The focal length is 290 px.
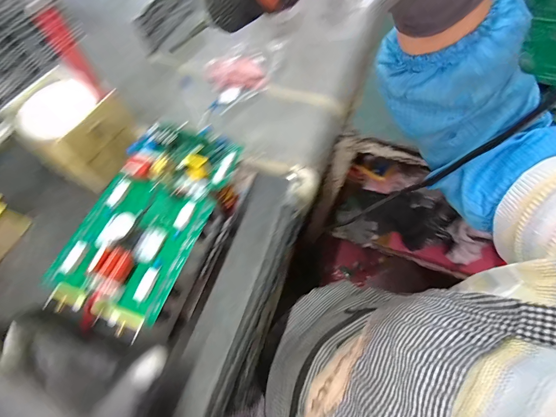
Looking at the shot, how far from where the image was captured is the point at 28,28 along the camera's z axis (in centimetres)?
53.1

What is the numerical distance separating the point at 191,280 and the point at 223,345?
0.291 ft

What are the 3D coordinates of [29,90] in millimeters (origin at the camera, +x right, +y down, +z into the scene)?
(-336, -160, 388)

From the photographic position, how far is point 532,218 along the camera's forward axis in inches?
8.83

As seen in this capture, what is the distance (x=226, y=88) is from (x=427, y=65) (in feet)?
1.317

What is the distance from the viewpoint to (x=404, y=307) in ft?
0.871

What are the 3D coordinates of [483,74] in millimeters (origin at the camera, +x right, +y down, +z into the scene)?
(159, -104, 221)

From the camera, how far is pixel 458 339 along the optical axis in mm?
205

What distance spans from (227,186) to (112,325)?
0.202 metres

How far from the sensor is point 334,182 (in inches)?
24.70

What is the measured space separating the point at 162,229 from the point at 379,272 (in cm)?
108.4

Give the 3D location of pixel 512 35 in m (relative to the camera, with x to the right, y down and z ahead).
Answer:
(0.172, -0.126, 0.210)

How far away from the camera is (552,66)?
1.932ft

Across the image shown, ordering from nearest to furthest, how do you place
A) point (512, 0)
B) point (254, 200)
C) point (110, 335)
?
point (512, 0), point (110, 335), point (254, 200)

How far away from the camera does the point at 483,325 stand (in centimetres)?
20.5

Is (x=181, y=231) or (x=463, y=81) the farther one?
(x=181, y=231)

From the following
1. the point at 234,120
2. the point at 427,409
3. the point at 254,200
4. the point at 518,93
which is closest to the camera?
the point at 427,409

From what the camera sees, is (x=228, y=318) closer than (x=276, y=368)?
Yes

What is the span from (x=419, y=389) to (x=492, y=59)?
24.6 centimetres

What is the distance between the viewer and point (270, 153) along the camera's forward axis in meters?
0.476

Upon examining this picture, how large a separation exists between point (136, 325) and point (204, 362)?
0.110 m

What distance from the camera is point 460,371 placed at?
182 mm

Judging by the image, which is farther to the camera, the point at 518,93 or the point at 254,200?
the point at 254,200
